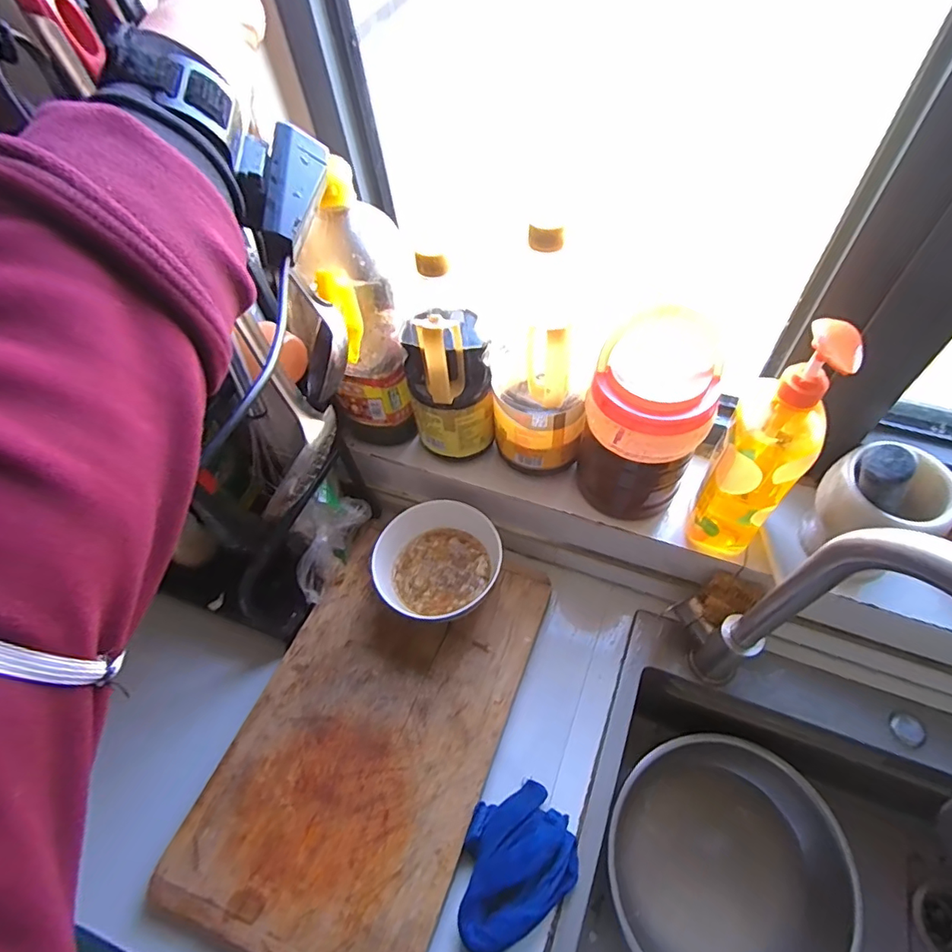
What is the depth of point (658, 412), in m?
0.484
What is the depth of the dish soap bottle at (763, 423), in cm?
47.8
